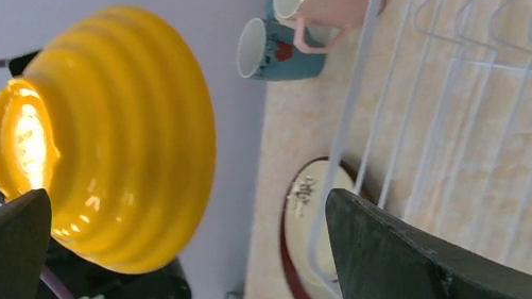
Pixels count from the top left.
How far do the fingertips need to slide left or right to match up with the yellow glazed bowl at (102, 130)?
left: 0.03 m
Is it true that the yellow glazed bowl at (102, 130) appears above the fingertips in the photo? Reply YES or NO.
YES
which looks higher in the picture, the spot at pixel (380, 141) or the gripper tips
the spot at pixel (380, 141)
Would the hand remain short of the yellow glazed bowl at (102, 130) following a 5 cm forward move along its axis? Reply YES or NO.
NO
